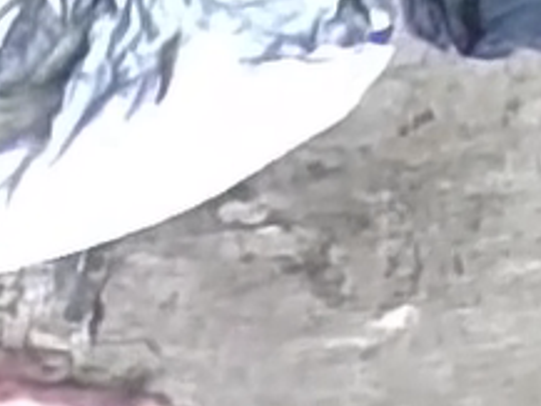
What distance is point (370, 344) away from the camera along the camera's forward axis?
19.46 inches

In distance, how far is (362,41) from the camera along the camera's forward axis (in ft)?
1.790

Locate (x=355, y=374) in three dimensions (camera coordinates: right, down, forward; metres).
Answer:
(0.026, 0.053, 0.487)

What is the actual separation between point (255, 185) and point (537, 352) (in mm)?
109

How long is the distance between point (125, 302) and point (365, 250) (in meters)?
0.080

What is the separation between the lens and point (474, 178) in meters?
0.529

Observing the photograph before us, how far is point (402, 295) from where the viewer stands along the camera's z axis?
50.5 cm

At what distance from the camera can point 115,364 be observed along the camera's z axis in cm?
48.7

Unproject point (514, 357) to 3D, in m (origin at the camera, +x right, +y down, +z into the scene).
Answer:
(0.077, 0.049, 0.492)

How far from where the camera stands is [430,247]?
1.683 feet

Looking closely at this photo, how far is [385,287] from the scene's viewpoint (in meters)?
0.507

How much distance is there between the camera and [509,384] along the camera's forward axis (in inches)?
19.16

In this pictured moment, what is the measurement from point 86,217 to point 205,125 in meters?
0.051

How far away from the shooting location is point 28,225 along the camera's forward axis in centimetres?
49.6

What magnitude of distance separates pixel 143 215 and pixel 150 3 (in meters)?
0.070

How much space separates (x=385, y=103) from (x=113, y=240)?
10.9 cm

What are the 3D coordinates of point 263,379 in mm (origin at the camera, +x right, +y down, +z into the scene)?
(-2, 54, 487)
